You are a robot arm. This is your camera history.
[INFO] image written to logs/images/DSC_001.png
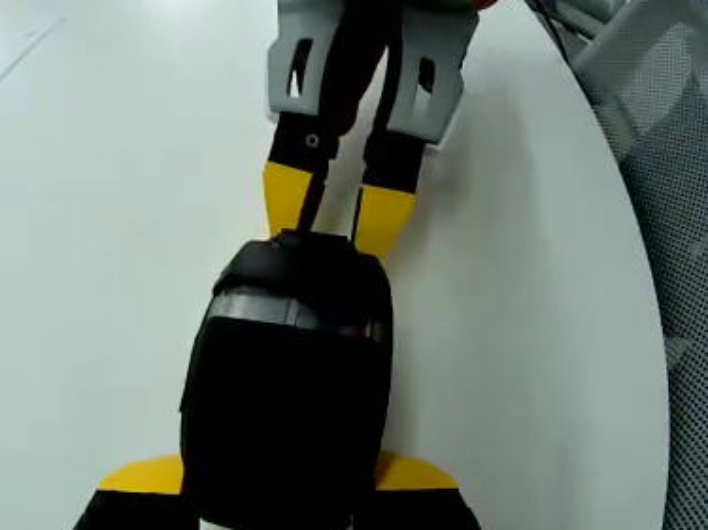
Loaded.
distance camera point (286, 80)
It's 155 mm away.

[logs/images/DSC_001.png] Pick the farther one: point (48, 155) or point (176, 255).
Point (48, 155), by depth.

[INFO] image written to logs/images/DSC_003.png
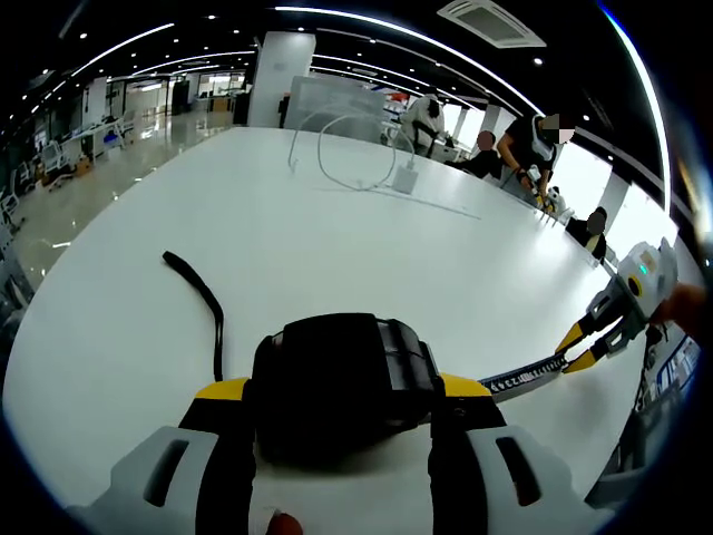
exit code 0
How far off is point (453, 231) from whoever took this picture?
The camera is 395 mm from point (453, 231).

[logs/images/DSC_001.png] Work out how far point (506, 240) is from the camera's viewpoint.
The camera is 201 mm from point (506, 240).

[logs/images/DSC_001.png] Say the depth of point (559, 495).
It's 140 mm away.

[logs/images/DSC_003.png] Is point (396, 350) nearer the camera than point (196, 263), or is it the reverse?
I'd say point (396, 350).

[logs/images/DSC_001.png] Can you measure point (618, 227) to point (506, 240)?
roughly 95 mm

